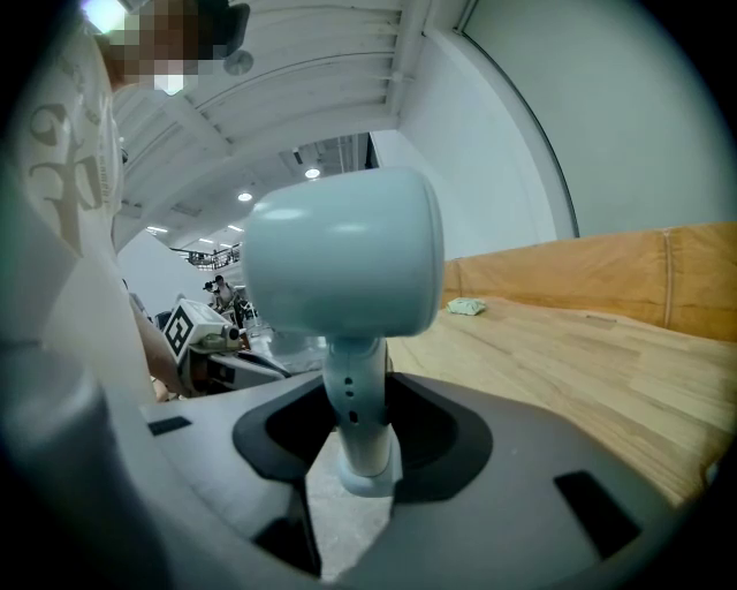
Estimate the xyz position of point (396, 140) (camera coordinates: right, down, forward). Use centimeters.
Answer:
(38.5, -190.1, 181.2)

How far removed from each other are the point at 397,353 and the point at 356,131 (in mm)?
2281

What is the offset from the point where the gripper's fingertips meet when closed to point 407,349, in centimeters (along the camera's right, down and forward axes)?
(15.3, 16.9, 49.4)

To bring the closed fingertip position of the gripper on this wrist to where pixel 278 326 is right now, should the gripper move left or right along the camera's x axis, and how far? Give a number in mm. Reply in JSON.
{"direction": "left", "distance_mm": 36}

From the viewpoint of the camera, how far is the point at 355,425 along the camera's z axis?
0.086 meters

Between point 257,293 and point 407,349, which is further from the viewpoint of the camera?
point 407,349

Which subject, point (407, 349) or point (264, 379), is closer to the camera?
point (264, 379)

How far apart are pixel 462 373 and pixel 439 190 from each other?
4.962ft

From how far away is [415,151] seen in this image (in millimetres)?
1509

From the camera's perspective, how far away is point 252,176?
4.447 m

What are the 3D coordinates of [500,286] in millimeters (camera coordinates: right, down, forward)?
(782, -11, 871)

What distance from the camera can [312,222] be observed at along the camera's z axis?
64 millimetres

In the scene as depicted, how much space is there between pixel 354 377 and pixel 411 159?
221.1 centimetres

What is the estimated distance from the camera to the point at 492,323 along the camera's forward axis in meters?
0.611

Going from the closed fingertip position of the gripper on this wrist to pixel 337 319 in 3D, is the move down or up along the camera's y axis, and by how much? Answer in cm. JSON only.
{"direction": "up", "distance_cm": 4.0}

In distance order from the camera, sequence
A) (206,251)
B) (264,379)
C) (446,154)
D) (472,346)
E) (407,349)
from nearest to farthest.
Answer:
(264,379)
(472,346)
(407,349)
(446,154)
(206,251)

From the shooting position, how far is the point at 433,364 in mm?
465

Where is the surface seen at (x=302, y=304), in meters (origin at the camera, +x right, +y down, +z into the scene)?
(-0.027, 0.007, 0.070)

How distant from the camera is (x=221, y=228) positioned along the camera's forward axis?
5019 millimetres

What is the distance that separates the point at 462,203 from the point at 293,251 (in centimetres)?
142.6

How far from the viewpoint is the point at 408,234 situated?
0.060m

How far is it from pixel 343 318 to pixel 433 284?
3.9 cm

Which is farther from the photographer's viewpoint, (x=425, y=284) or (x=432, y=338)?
(x=432, y=338)

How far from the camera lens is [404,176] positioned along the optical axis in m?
0.064

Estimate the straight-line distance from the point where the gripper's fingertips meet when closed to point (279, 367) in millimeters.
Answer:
159

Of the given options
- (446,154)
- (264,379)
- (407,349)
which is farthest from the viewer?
(446,154)
